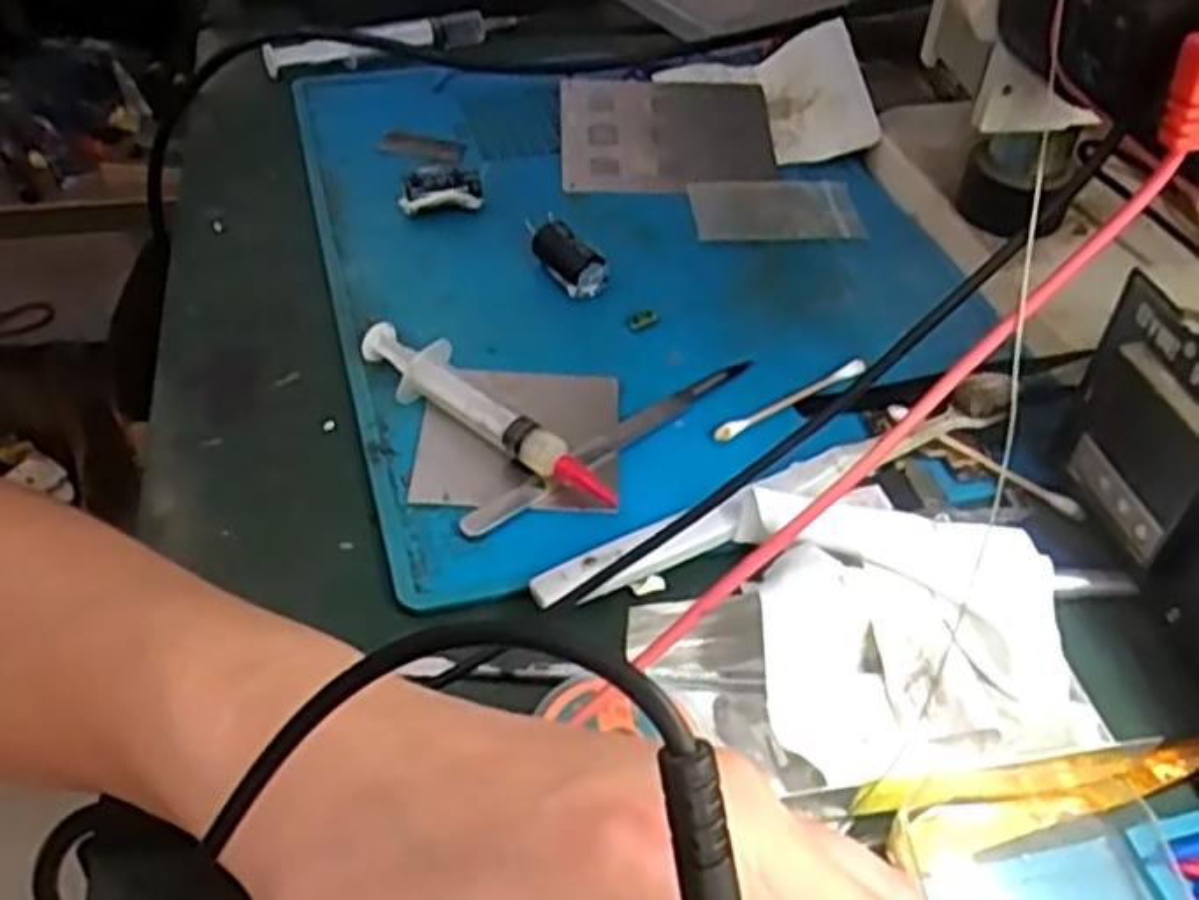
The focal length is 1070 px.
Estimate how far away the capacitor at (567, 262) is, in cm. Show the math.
Edge pixels: (527, 219), (595, 296)
Actual span ≈ 4.1 cm
Span in pixels = √((595 - 527)² + (296 - 219)²) = 103 px
Depth = focal length · actual span / span in pixels = 1070 · 4.1 / 103 = 42.6 cm
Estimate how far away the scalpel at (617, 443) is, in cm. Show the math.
Edge pixels: (462, 535), (749, 364)
Actual span ≈ 11.5 cm
Span in pixels = √((749 - 462)² + (535 - 364)²) = 334 px
Depth = focal length · actual span / span in pixels = 1070 · 11.5 / 334 = 36.8 cm
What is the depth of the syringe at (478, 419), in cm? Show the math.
Edge pixels: (361, 355), (616, 496)
Actual span ≈ 9.7 cm
Span in pixels = √((616 - 361)² + (496 - 355)²) = 291 px
Depth = focal length · actual span / span in pixels = 1070 · 9.7 / 291 = 35.7 cm
